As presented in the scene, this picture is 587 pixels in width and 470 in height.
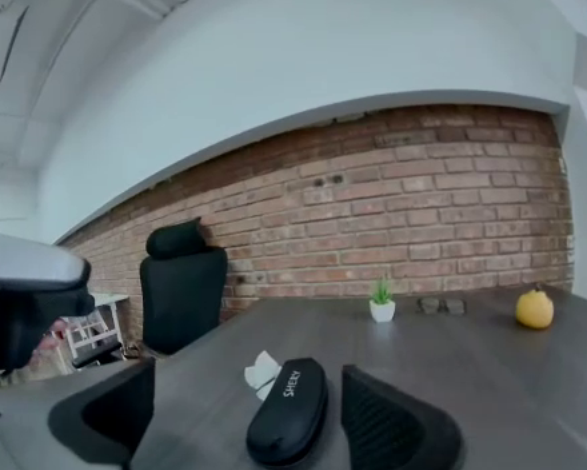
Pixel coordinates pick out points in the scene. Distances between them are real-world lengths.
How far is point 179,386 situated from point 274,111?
0.852 metres

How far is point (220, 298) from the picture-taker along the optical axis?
0.745 metres

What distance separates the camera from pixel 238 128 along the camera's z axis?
729mm

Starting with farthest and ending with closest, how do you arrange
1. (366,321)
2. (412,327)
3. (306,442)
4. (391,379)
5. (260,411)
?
(366,321) > (412,327) > (391,379) > (260,411) > (306,442)

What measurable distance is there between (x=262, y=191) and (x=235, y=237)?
232mm

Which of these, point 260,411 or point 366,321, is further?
point 366,321

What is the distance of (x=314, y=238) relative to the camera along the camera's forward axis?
2.580 ft

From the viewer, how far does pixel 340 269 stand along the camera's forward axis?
2.485ft

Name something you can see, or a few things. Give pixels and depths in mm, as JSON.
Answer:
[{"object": "case", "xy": [291, 410], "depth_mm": 160}]

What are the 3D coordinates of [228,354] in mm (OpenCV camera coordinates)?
(-131, 258, 369)

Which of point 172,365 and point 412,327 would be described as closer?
point 172,365

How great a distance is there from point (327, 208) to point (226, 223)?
44.7cm

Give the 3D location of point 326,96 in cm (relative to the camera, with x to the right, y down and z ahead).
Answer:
(12.8, -47.1, 65.1)

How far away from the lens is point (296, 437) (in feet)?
0.442

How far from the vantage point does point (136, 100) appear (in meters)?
0.922

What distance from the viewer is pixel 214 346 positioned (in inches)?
15.84

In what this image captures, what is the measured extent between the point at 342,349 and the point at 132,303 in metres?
1.454

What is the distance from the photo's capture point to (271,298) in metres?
0.814
